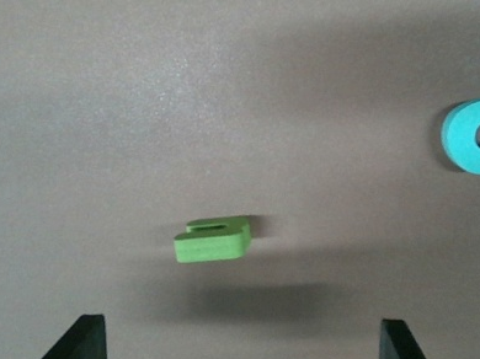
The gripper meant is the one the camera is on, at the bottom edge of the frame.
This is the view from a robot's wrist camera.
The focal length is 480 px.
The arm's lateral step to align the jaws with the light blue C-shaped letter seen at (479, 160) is 7.8 centimeters right.
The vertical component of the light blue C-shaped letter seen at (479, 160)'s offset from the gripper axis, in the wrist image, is 6.3 centimeters up.
